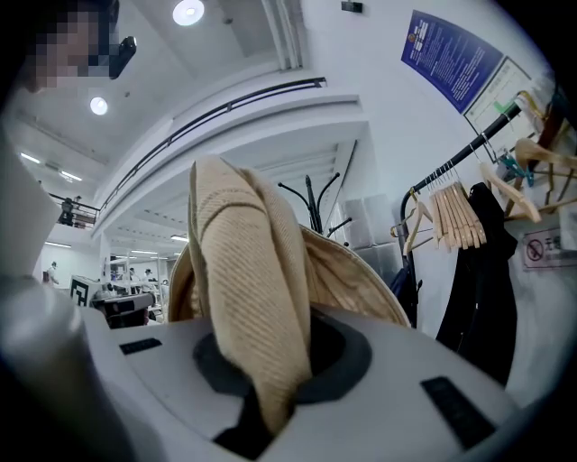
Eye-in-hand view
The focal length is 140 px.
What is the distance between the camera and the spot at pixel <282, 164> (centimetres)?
Along the camera's viewing axis, the spot at pixel <282, 164> is 177.3 cm out.
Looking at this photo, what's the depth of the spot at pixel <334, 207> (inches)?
Seen from the camera, the spot at pixel <334, 207> lies at a depth of 116.8 in.
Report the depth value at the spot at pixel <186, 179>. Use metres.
From the lens, the spot at pixel <186, 179> is about 1.318 m away.
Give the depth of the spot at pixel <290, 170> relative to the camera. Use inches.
Relative to the camera, the spot at pixel <290, 170> sits at a depth of 75.5 in.
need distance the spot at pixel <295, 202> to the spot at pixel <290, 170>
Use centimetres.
Between the spot at pixel <295, 202> and the spot at pixel <290, 170>, the distance is 123.1 cm.
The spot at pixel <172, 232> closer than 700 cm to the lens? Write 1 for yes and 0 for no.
1
